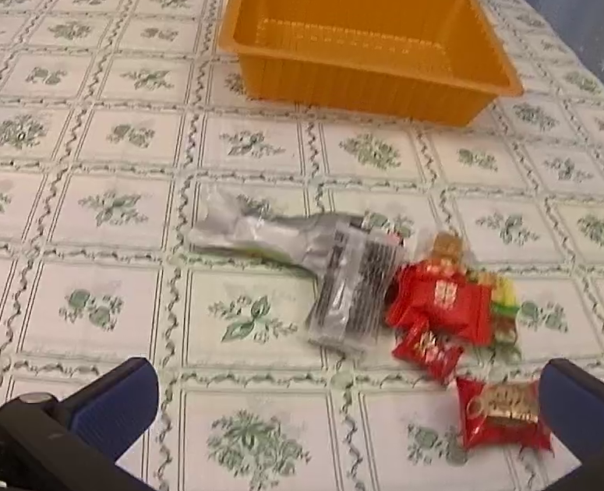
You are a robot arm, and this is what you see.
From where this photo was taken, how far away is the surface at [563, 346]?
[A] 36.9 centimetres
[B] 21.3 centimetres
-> A
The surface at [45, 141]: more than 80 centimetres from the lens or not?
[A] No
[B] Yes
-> A
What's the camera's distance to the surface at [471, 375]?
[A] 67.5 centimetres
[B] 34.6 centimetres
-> B
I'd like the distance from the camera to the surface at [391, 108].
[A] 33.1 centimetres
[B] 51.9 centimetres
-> B
